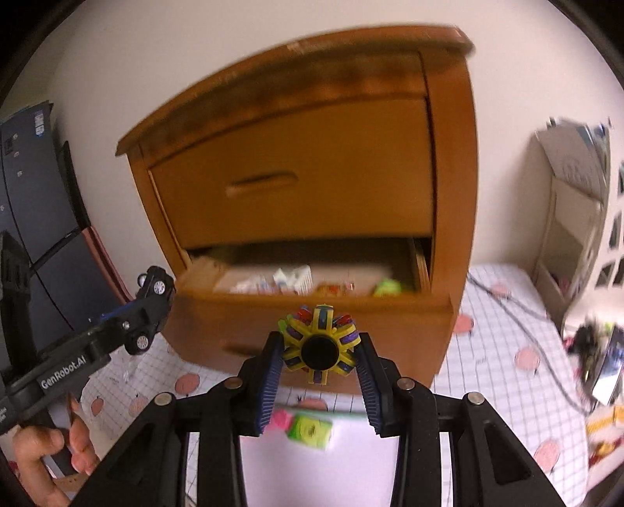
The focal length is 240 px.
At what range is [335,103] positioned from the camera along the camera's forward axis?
18.3cm

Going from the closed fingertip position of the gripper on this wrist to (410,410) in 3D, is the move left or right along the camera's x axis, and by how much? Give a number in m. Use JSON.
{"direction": "right", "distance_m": 0.029}

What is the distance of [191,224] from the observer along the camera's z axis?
310 millimetres

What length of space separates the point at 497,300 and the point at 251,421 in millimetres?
622

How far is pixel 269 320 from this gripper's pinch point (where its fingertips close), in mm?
95

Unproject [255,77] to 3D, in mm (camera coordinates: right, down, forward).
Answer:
(-61, -197, 175)

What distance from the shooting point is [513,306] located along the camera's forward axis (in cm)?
43.9

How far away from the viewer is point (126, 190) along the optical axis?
0.73 metres

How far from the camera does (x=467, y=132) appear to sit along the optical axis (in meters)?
0.16

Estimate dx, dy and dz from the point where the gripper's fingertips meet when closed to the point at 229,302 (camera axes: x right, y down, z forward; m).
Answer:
(-0.081, -0.010, 0.081)

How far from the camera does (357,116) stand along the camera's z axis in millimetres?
187

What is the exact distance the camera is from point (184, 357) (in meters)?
0.32

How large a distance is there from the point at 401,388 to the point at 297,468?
32.0 centimetres

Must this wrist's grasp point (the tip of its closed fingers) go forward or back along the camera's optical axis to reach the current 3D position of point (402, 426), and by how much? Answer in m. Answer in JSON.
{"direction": "back", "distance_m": 0.066}

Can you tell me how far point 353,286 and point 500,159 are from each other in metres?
0.51

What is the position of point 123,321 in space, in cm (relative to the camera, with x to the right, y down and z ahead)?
(-11.9, 2.9, 11.1)

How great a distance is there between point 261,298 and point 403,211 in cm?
16.5

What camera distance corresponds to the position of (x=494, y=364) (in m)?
0.34

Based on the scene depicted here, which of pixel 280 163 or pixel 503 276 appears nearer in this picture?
pixel 280 163

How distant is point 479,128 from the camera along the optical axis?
390mm

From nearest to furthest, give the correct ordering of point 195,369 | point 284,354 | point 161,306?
point 284,354, point 161,306, point 195,369

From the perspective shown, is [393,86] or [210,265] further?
[210,265]

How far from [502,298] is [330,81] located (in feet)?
1.95

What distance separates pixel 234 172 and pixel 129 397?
1.776ft

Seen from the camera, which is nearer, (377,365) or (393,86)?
(377,365)

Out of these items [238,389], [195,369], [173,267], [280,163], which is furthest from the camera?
[195,369]

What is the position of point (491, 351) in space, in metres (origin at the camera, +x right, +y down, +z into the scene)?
(0.352, 0.156, 0.370)
